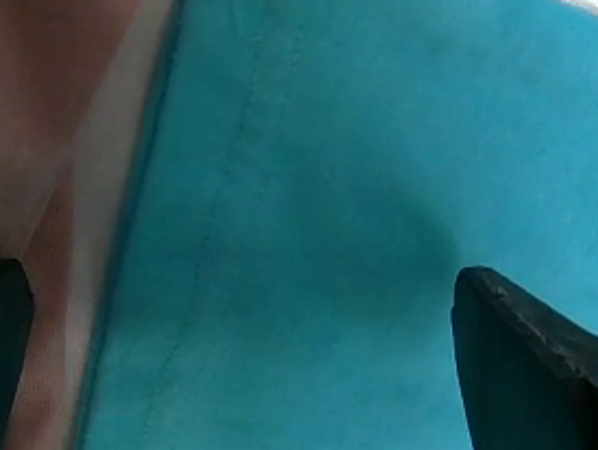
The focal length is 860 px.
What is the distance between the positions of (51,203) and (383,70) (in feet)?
0.20

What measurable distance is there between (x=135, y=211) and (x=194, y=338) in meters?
0.03

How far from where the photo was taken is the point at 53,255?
151mm

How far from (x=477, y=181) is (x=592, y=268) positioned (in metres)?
0.03

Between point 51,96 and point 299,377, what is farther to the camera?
point 299,377

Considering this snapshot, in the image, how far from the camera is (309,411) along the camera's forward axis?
17.0 centimetres

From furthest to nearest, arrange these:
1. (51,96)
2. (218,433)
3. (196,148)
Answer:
(218,433)
(196,148)
(51,96)

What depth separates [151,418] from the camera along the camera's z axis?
169 millimetres

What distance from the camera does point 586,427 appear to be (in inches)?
3.49

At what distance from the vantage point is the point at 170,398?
16.8cm

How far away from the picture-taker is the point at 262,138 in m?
0.15

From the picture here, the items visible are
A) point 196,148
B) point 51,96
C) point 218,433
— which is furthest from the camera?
point 218,433

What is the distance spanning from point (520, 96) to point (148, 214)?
0.227ft

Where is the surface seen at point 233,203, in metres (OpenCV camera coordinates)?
(-0.012, -0.004, 0.154)

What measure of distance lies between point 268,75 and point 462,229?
0.05 m

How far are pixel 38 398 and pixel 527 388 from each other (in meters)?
0.09

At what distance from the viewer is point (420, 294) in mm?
163

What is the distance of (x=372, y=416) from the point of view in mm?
172

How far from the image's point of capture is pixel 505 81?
14.9 centimetres

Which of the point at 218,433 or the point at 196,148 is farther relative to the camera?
the point at 218,433

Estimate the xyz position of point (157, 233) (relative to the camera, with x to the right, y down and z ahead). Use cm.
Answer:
(-2.6, 0.2, 15.6)

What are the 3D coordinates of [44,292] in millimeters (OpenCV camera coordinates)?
(-46, 12, 153)

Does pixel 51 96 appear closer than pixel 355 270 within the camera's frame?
Yes
